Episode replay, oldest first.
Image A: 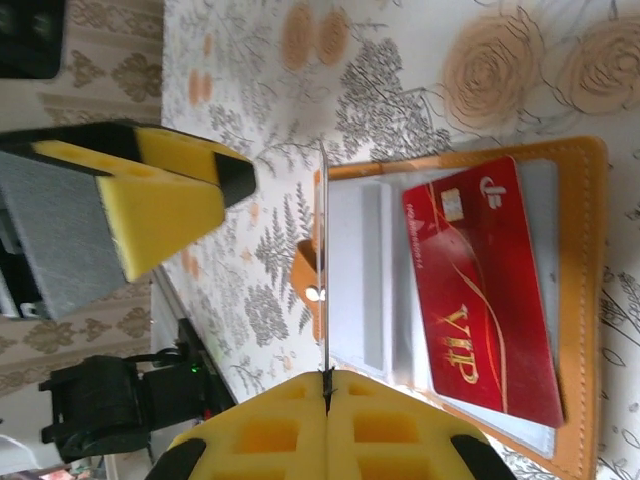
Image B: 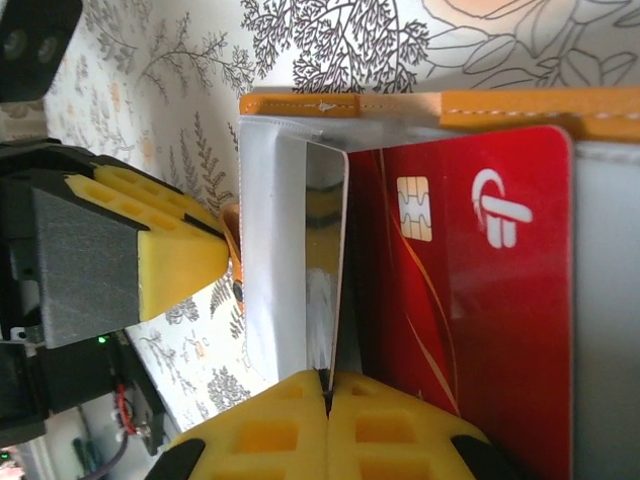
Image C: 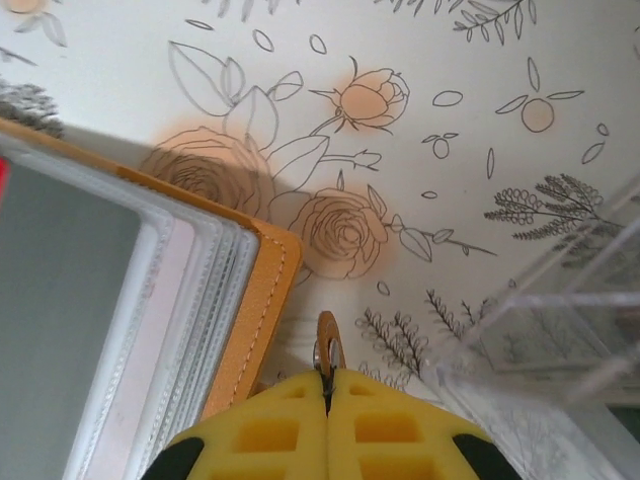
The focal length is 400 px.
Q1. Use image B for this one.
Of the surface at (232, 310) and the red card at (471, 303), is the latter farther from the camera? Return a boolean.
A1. false

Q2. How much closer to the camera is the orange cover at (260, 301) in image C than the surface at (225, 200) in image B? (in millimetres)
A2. 71

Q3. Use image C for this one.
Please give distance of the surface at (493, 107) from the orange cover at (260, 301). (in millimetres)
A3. 83

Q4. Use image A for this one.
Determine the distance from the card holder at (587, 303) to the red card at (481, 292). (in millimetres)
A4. 33

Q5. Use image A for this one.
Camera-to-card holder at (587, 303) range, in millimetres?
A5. 111

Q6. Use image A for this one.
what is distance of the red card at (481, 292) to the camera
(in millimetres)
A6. 137

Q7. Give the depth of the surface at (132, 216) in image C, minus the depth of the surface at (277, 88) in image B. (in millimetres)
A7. -30

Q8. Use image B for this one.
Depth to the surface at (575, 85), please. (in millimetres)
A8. 68

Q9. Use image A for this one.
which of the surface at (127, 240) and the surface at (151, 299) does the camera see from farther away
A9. surface at (151, 299)

